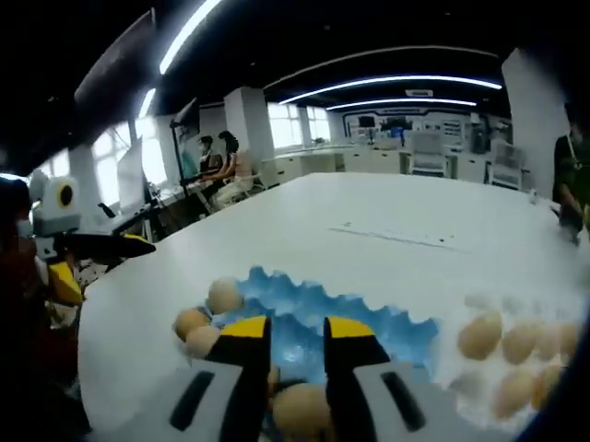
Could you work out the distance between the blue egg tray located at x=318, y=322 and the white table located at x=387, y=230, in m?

roughly 0.261 meters

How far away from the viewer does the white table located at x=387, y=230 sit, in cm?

Depth: 35.3 centimeters.

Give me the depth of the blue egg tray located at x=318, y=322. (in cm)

Maybe 16.2 centimeters.

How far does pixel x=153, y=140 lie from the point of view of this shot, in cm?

Looks like 308.0 centimeters.

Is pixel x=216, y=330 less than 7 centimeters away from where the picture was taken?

No

